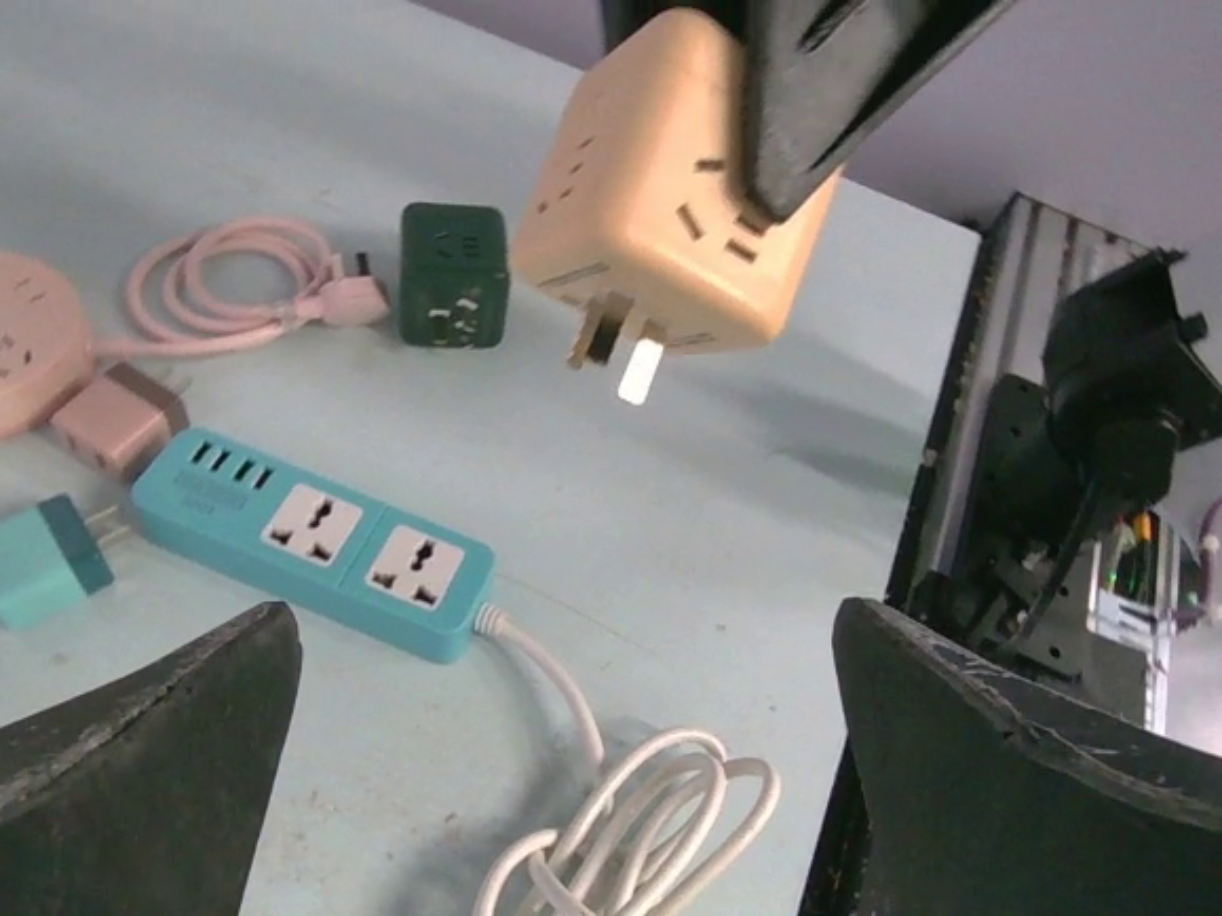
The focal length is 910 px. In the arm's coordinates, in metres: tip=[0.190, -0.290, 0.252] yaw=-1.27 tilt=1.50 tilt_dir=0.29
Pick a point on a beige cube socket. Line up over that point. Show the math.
Beige cube socket: pixel (644, 241)
Going straight down, the gripper lands at: (475, 903)
Offset right in the picture ≈ 0.014 m
Offset up in the picture ≈ 0.083 m
Picture right, in the arm's axes = (cos(yaw), sin(yaw)) = (cos(-1.27), sin(-1.27)) = (0.296, -0.955)
Picture up, in the arm's axes = (-sin(yaw), cos(yaw)) = (0.955, 0.296)
Move = offset right × picture right + offset up × picture up = 0.014 × (0.296, -0.955) + 0.083 × (0.955, 0.296) = (0.083, 0.011) m
Goal = tip + move = (0.190, -0.290) + (0.083, 0.011) = (0.273, -0.279) m
Distance to move = √(0.083² + 0.011²) = 0.084 m
Lined up before moving (within 0.02 m)? 0.084 ≥ 0.02, so no
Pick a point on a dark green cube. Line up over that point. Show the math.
Dark green cube: pixel (452, 233)
Going straight down, the gripper lands at: (475, 903)
Offset right in the picture ≈ -0.036 m
Offset up in the picture ≈ 0.326 m
Picture right, in the arm's axes = (cos(yaw), sin(yaw)) = (cos(-1.27), sin(-1.27)) = (0.296, -0.955)
Picture up, in the arm's axes = (-sin(yaw), cos(yaw)) = (0.955, 0.296)
Move = offset right × picture right + offset up × picture up = -0.036 × (0.296, -0.955) + 0.326 × (0.955, 0.296) = (0.301, 0.131) m
Goal = tip + move = (0.190, -0.290) + (0.301, 0.131) = (0.491, -0.159) m
Distance to move = √(0.301² + 0.131²) = 0.328 m
Lined up before moving (within 0.02 m)? 0.328 ≥ 0.02, so no
